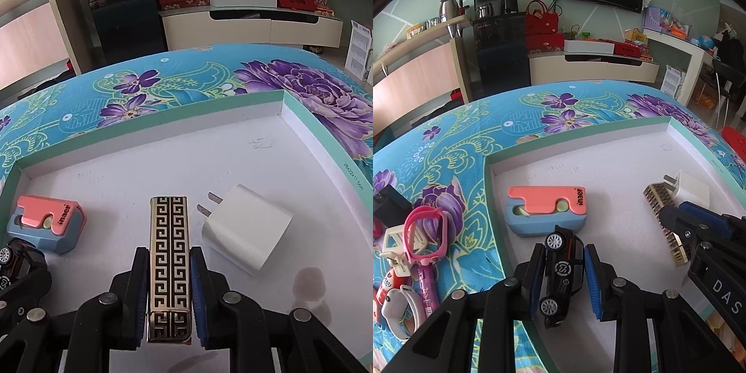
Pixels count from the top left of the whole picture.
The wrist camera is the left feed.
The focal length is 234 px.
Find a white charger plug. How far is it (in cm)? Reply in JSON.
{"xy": [247, 229], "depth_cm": 12.3}
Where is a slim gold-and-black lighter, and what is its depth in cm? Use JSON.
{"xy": [170, 256], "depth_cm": 11.1}
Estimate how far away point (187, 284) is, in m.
0.101
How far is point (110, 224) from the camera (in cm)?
17.5
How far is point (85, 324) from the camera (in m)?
0.063
